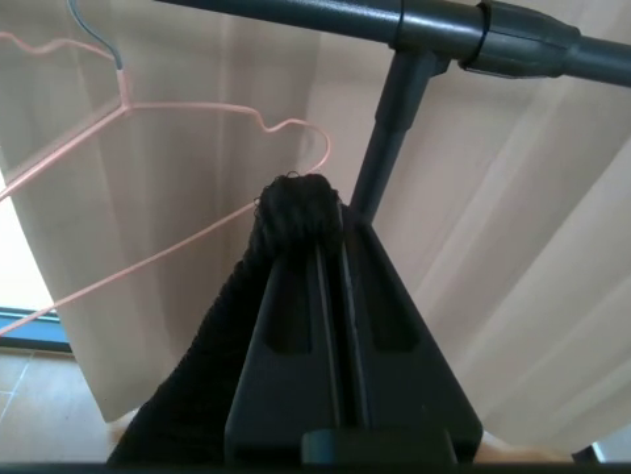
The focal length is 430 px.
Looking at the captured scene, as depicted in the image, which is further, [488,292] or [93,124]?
[488,292]

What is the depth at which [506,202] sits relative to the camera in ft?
2.064

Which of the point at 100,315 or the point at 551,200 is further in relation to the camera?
the point at 100,315

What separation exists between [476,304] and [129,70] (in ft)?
2.215

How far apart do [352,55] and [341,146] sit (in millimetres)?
117

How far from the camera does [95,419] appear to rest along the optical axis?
115.0 centimetres

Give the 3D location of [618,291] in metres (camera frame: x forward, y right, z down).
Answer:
(0.770, 0.530, 0.096)

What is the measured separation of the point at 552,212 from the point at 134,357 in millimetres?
900

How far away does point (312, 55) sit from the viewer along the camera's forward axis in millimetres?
467

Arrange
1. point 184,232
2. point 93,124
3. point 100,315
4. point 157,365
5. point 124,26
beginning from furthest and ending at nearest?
point 157,365
point 100,315
point 184,232
point 93,124
point 124,26

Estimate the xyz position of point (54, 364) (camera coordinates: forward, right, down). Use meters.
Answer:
(1.226, -0.781, 0.380)

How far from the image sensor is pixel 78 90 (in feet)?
1.598

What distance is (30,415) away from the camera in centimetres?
112.0

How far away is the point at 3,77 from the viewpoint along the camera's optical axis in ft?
1.536

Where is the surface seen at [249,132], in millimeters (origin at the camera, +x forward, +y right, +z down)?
(541, -85, -133)

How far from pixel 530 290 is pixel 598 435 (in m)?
0.808

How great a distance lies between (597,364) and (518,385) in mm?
175

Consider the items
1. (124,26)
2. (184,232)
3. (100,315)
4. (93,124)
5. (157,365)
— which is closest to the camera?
(124,26)

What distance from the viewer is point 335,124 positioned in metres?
0.528

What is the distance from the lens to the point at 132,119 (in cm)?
50.2

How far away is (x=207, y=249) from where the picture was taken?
721mm

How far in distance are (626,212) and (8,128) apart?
2.785ft
